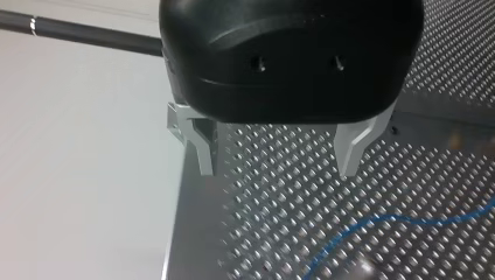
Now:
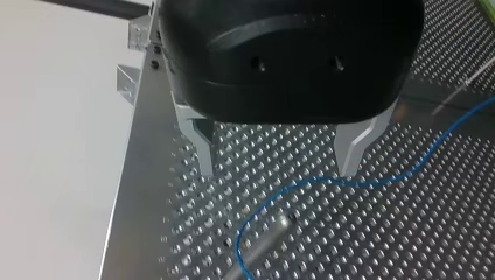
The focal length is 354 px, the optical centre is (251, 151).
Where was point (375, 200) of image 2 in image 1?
[446, 239]
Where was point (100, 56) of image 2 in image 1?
[151, 96]
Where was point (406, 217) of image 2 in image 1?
[483, 258]
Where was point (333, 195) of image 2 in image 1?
[399, 234]
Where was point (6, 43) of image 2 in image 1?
[63, 87]
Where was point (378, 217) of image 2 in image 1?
[452, 259]
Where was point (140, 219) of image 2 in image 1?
[194, 262]
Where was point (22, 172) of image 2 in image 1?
[77, 212]
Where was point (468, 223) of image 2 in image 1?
out of view
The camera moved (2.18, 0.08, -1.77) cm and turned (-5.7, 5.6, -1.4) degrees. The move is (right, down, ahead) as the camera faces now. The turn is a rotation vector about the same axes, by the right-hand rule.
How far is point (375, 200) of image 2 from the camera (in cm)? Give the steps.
In image 1: (446, 239)
Lens distortion: small
With the camera's turn undone = (446, 239) rotated by (5.7, -5.6, 1.4) degrees = (398, 203)
Parallax in x = 398 - 375 = 23 px
Pixels from centre = 398 - 251 = 147 px
Depth = (focal length * move right - pixels from centre * move ahead) / parallax = (354 * 2.18 - 147 * (-1.77)) / 23 = (771.72 - (-260.19)) / 23 = 1031.91 / 23 = 44.9 cm
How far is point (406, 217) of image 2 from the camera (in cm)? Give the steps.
In image 1: (483, 258)
Lens distortion: small
With the camera's turn undone = (483, 258) rotated by (5.7, -5.6, 1.4) degrees = (430, 221)
Parallax in x = 430 - 406 = 24 px
Pixels from centre = 430 - 251 = 179 px
Depth = (focal length * move right - pixels from centre * move ahead) / parallax = (354 * 2.18 - 179 * (-1.77)) / 24 = (771.72 - (-316.83)) / 24 = 1088.55 / 24 = 45.4 cm
